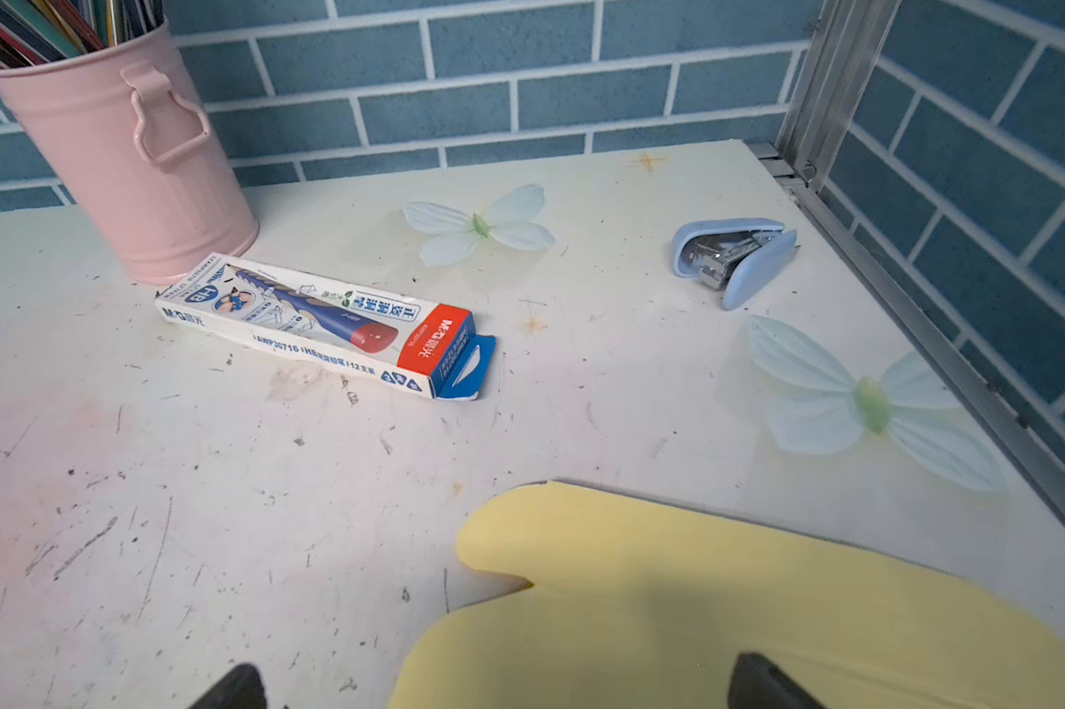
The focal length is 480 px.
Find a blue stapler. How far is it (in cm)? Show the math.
Position in the image: (730, 252)
Edges: (734, 219), (737, 307)
Size in pixels = sqrt((737 - 734)**2 + (307 - 219)**2) = 88 px
Real size ~ 4.8 cm
Distance from the camera = focal length * real size / size in pixels = 480 * 4.8 / 88 = 26.2 cm
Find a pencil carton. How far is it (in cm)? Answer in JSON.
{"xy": [369, 331], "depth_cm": 24.7}
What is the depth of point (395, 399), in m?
0.237
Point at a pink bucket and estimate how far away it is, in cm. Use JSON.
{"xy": [106, 108], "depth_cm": 24.4}
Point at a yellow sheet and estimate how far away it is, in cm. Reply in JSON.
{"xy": [557, 703], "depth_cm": 15.0}
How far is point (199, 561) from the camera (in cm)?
19.2
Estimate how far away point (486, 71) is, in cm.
36.9
